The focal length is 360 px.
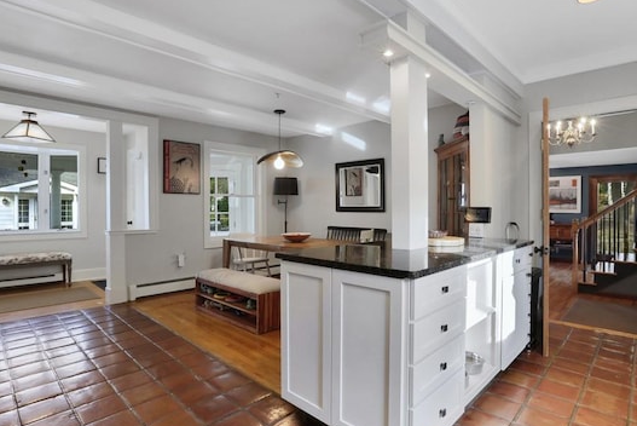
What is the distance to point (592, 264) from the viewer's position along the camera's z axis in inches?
222

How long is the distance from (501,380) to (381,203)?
9.73 feet

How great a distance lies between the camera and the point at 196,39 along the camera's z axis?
2.78 m

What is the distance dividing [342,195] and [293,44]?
115 inches

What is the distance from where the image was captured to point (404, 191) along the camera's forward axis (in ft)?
7.02

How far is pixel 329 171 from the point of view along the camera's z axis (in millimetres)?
5722

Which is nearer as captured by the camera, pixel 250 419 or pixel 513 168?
pixel 250 419

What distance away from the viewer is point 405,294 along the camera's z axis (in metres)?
1.45

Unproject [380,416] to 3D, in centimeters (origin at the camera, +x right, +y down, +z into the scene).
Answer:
(27, 89, 154)

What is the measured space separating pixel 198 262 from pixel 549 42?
4.89m

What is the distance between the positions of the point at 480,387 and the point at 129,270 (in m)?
4.20

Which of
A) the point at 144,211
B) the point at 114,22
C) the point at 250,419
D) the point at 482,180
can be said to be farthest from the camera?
the point at 144,211

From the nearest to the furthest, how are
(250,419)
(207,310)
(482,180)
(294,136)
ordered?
(250,419) → (482,180) → (207,310) → (294,136)

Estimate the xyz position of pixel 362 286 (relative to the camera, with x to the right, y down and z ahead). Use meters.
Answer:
(0.20, 0.33, 1.59)

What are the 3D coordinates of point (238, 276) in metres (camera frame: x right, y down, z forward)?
(-0.84, 0.67, 3.80)

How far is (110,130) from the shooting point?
14.4 feet

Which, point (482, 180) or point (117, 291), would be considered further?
point (117, 291)

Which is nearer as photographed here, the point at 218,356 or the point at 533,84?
the point at 218,356

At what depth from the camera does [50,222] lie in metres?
5.79

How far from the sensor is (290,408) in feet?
6.82

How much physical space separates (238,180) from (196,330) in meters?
3.13

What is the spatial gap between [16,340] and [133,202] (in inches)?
103

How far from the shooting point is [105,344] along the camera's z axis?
3.06 meters
